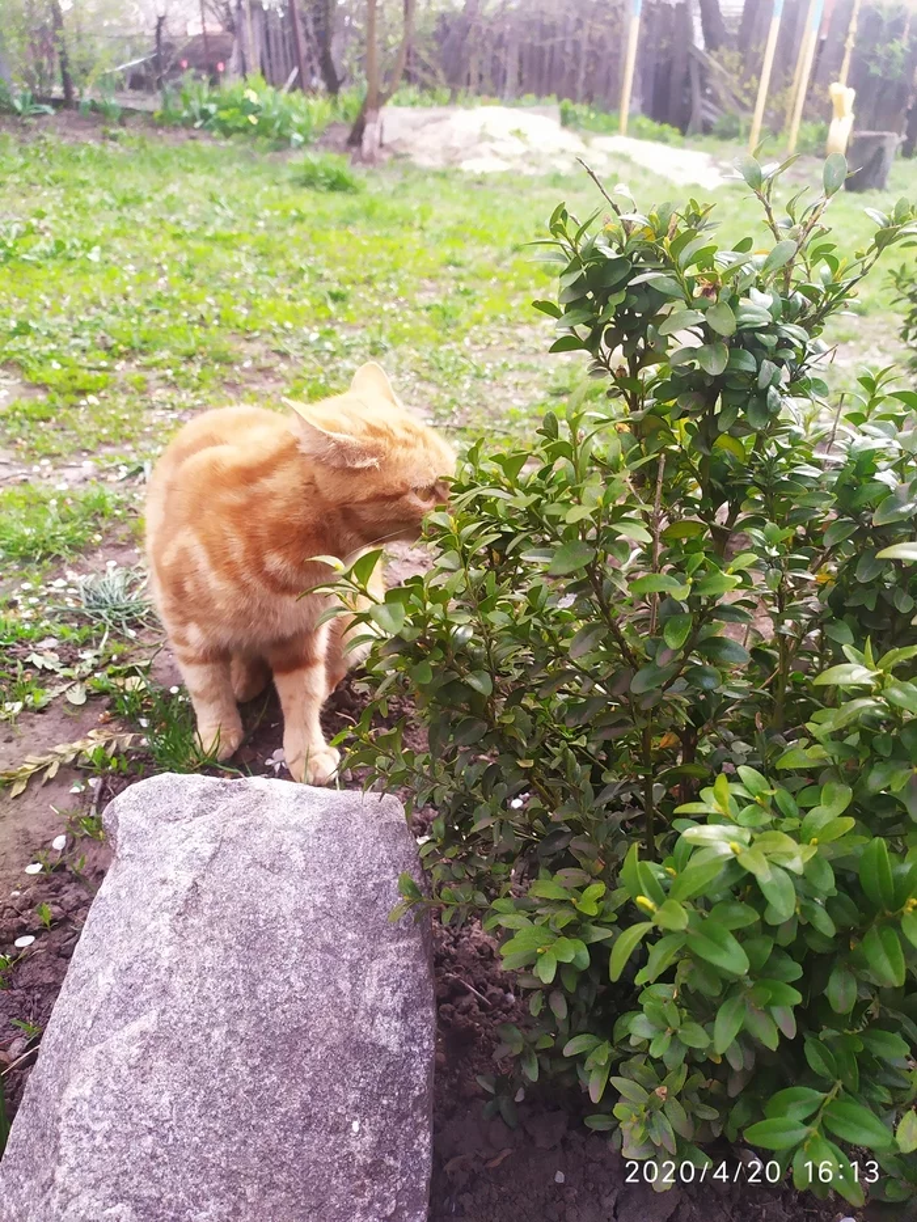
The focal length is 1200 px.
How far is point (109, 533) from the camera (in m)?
1.401
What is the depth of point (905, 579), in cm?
72.0
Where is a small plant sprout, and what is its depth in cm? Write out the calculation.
Position in the image: (115, 599)
Edges: (79, 579), (148, 617)
Size in pixels = sqrt((148 - 79)^2 + (617 - 579)^2) = 79 px
Actual size: about 8.4 cm
Depth = focal length * actual size / size in pixels = 1200 * 8.4 / 79 = 127.6 cm
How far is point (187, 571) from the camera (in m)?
1.063
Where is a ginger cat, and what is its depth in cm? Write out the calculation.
Position in the image: (269, 544)
Edges: (206, 748), (371, 363)
Size in pixels = sqrt((371 - 206)^2 + (748 - 363)^2) = 419 px
Actual size: about 37.2 cm
Depth = focal length * actual size / size in pixels = 1200 * 37.2 / 419 = 106.5 cm
